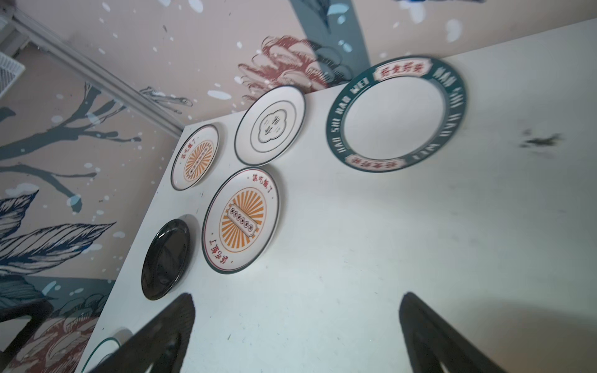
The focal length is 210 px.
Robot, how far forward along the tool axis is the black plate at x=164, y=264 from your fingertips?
Around 10.1 in to go.

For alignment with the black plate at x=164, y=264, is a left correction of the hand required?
Yep.

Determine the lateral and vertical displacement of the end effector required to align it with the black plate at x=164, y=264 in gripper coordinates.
Go 10.6 in left and 9.8 in down.

